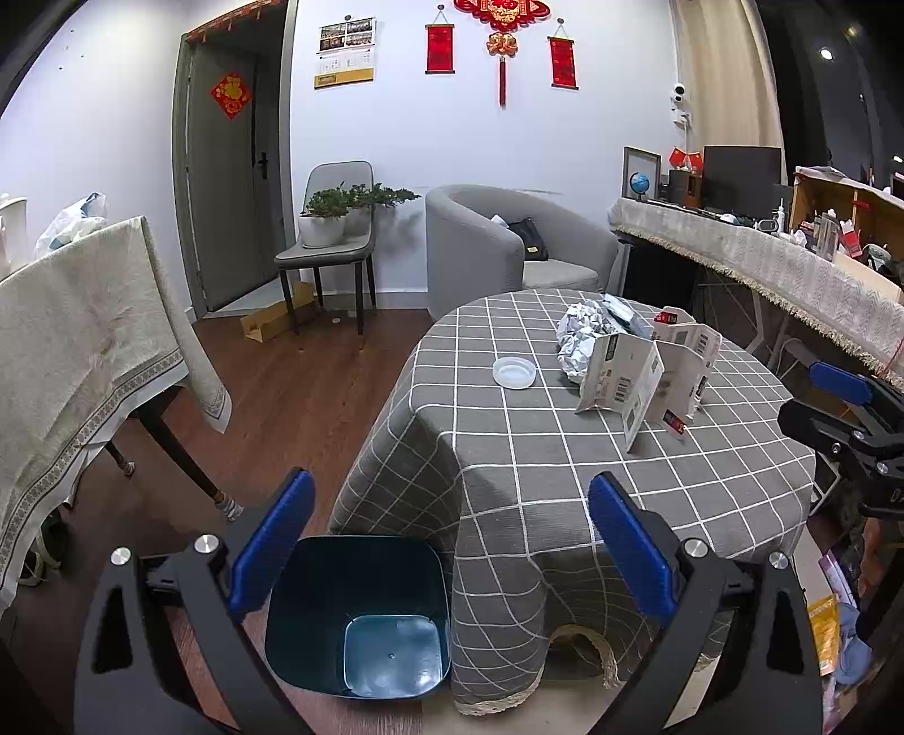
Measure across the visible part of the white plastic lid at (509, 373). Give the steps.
True span: about 4.3 cm
Opposite edges: (492, 373), (536, 373)
Span in the image = 536 - 492 = 44 px
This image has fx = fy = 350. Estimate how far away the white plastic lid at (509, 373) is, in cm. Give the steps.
Distance from the camera = focal length * true span / span in the image = 350 * 4.3 / 44 = 34.2 cm
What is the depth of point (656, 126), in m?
1.277
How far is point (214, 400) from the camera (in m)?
0.539
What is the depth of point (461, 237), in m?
1.093
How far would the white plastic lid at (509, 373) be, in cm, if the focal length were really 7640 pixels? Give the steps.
Distance from the camera = focal length * true span / span in the image = 7640 * 4.3 / 44 = 746.6 cm
